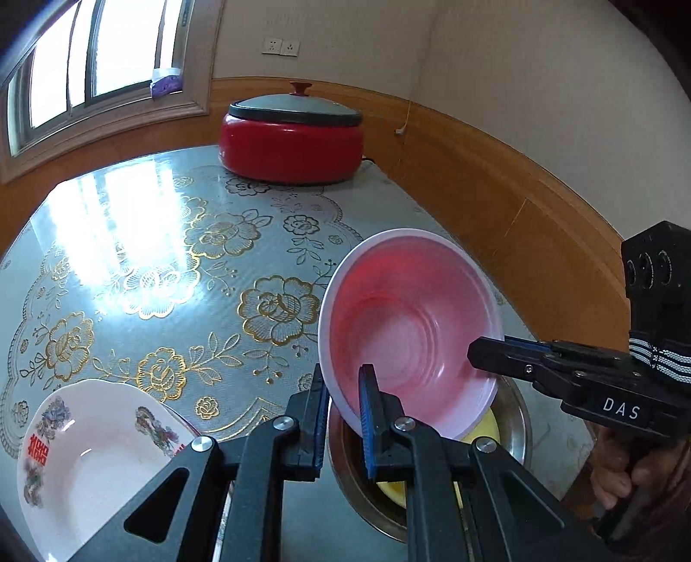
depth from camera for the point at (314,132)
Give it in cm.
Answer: The point at (314,132) sits about 40 centimetres away.
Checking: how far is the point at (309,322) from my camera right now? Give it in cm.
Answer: 27 centimetres.
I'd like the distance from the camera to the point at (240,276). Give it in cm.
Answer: I'd estimate 29 centimetres.
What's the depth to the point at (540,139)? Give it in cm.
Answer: That's 68 centimetres.
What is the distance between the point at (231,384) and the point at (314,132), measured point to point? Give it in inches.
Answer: About 17 inches apart.
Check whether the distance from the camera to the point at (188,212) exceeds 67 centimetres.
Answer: no
